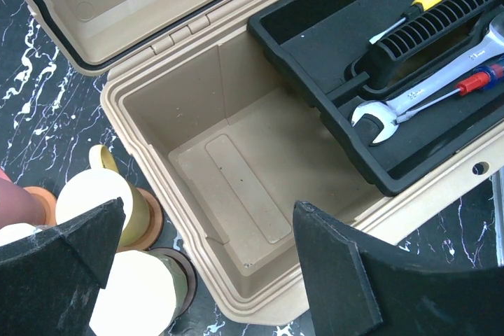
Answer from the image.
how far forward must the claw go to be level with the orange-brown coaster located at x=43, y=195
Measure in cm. 16.4
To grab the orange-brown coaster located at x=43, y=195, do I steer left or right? left
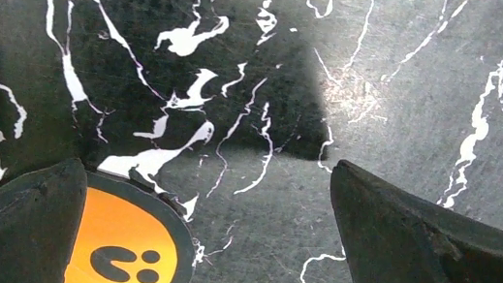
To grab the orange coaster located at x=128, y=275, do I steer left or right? left
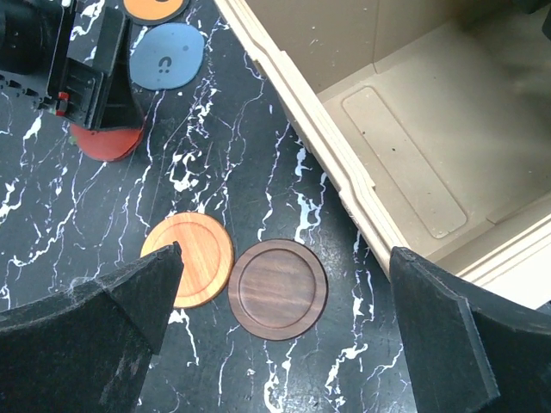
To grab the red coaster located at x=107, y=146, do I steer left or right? left
